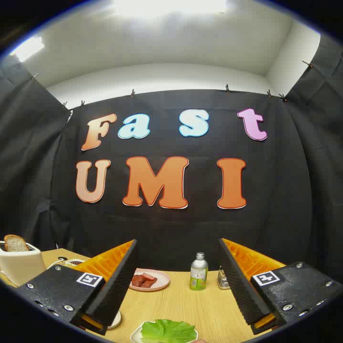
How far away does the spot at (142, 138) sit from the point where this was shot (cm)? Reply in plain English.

The spot at (142, 138) has a depth from the camera of 100.4cm.

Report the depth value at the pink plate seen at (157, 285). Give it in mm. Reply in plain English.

Seen from the camera, the pink plate seen at (157, 285) lies at a depth of 454mm.

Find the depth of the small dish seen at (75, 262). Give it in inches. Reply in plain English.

The small dish seen at (75, 262) appears at a camera distance of 21.0in.

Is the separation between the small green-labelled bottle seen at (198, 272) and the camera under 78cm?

Yep.

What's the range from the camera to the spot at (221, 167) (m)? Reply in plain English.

The spot at (221, 167) has a depth from the camera of 0.852m.

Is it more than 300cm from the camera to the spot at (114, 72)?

Nope.

